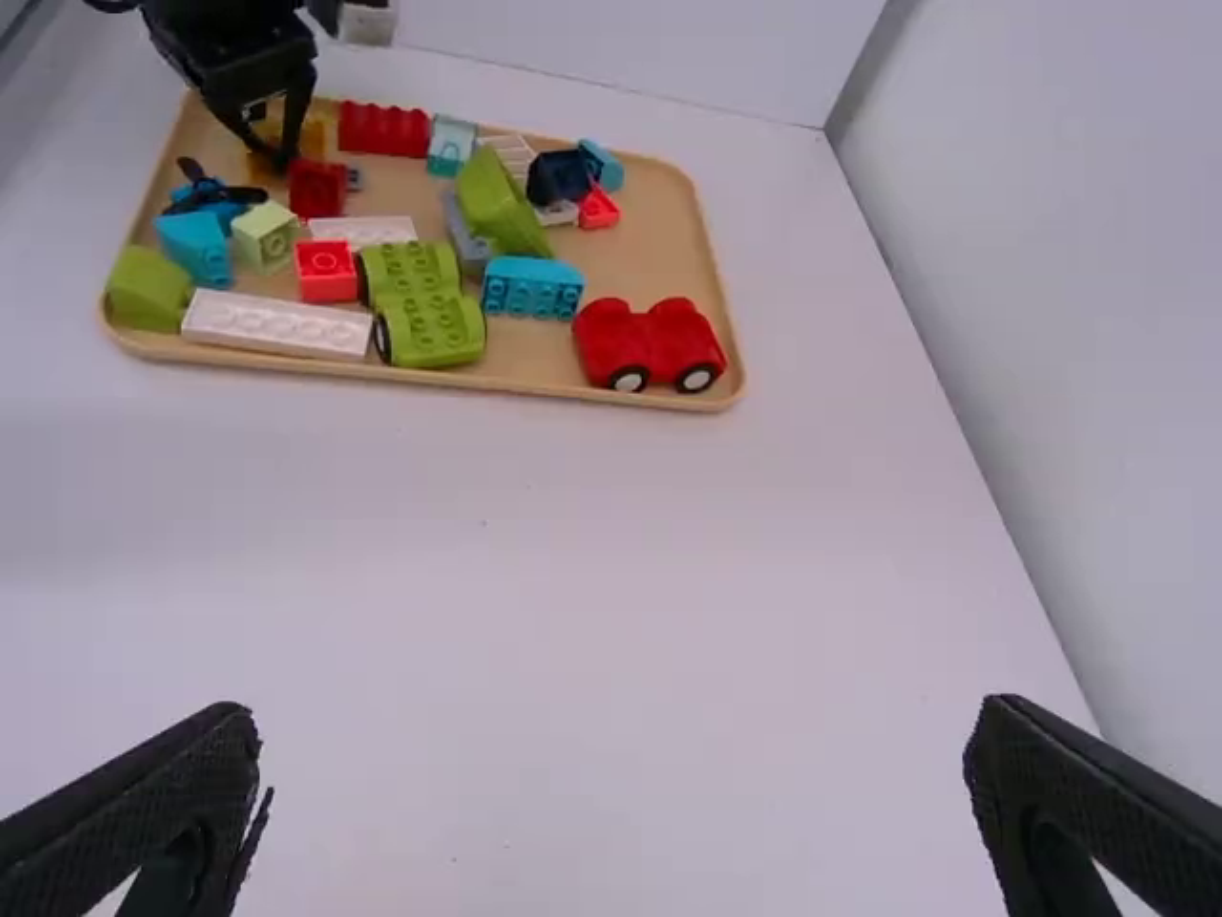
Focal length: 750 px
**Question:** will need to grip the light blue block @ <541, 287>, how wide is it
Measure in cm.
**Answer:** 3.6 cm

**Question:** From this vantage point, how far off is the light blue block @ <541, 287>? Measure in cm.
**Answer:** 47.0 cm

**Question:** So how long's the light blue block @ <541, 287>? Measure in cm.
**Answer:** 6.2 cm

